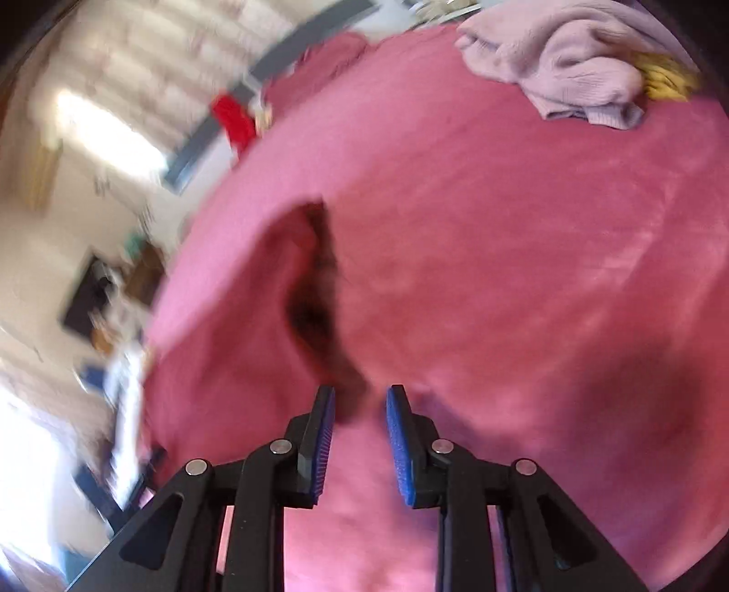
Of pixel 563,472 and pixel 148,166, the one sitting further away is pixel 148,166.
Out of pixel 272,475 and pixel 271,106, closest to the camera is pixel 272,475.
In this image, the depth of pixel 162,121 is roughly 1.22 m.
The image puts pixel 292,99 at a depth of 1.21 m.
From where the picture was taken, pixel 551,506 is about 0.05 m away.
